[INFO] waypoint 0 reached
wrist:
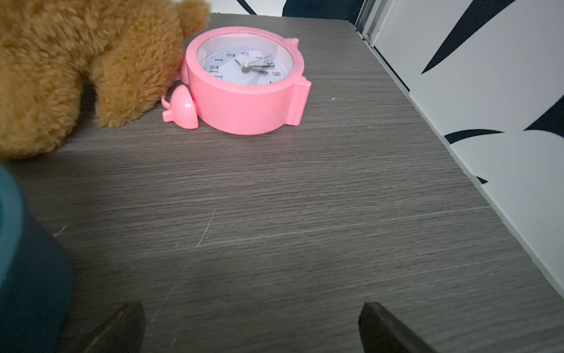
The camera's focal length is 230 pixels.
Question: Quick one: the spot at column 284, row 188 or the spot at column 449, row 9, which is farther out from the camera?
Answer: the spot at column 449, row 9

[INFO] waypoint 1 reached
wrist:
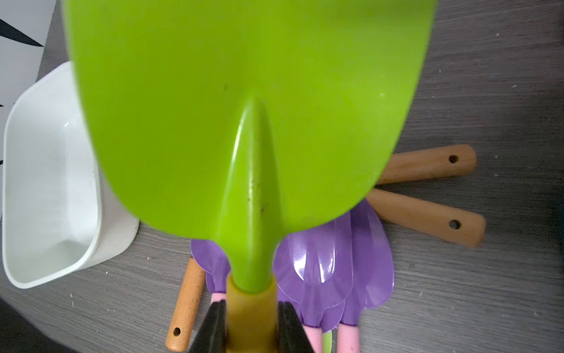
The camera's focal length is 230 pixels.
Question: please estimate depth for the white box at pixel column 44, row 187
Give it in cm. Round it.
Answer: 30 centimetres

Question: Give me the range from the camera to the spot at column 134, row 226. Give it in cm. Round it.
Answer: 27 centimetres

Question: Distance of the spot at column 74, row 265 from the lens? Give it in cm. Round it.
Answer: 21 centimetres

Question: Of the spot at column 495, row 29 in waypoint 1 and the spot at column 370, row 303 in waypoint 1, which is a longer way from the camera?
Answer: the spot at column 495, row 29 in waypoint 1

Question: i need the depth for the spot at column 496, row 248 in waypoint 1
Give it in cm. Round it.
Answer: 20 centimetres

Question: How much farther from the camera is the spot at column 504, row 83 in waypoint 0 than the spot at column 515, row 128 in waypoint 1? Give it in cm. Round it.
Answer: 8 centimetres

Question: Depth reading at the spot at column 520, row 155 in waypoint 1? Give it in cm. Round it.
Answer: 20 centimetres

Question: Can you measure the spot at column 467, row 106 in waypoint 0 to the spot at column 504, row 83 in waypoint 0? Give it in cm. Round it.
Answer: 4 centimetres

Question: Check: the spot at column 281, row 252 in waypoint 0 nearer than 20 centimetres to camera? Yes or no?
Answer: yes

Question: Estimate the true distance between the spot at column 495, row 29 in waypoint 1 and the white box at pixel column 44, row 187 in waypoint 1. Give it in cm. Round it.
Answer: 55 centimetres

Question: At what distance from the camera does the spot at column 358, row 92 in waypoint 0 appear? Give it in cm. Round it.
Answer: 29 centimetres

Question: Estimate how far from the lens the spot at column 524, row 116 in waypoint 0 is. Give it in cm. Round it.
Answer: 27 centimetres

